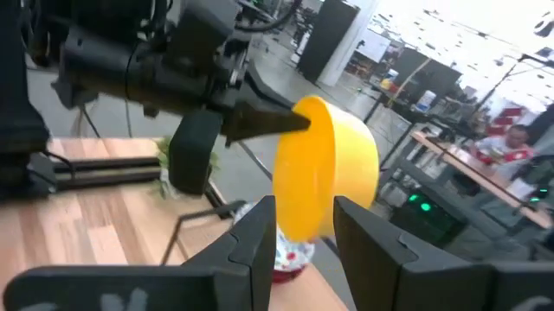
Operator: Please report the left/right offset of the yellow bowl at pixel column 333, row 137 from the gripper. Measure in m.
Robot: Right by 0.030m
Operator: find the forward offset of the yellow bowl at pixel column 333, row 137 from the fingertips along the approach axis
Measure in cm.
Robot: Roughly 10.7cm
